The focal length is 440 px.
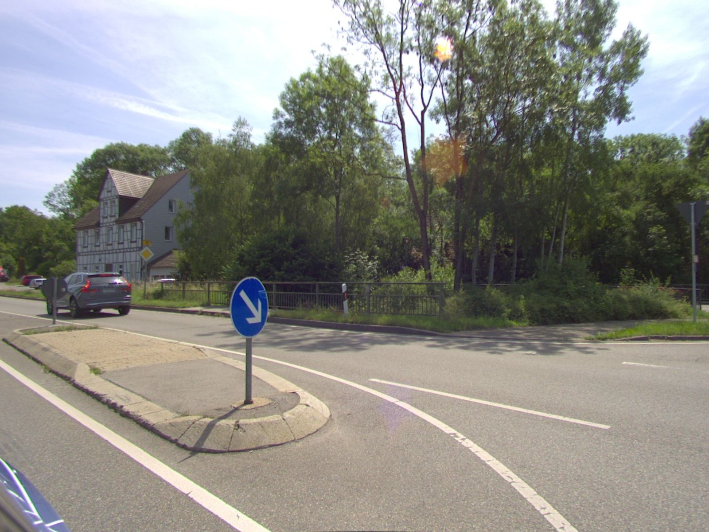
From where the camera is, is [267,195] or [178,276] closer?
[267,195]

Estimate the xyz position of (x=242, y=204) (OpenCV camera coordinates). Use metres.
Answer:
(-7.89, -4.21, 31.35)

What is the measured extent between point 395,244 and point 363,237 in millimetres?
5275

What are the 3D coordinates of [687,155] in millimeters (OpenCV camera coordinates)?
(29674, -9542, 38392)

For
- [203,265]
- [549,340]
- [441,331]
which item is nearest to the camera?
[549,340]

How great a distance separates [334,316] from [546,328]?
614 cm

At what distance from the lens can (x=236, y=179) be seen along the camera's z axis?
31.2m

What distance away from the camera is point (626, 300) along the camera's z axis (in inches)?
641

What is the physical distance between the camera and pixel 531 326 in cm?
1334

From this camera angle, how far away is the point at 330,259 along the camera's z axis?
68.9ft

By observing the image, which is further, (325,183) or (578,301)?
(325,183)

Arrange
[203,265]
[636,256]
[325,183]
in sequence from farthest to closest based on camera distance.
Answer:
[203,265] → [636,256] → [325,183]

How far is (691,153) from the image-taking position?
38218mm

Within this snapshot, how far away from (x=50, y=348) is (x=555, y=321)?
44.1 ft

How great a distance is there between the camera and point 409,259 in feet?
108

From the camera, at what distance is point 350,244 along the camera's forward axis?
31678 millimetres

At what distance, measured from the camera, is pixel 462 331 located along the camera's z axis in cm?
1108

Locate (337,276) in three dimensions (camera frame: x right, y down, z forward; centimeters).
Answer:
(-85, 53, 2260)

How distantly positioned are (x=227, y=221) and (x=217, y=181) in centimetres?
372

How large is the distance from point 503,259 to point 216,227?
71.1 ft

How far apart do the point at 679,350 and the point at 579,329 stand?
375 centimetres

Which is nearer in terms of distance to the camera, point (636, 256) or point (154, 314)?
point (154, 314)

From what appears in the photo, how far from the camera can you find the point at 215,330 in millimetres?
12538
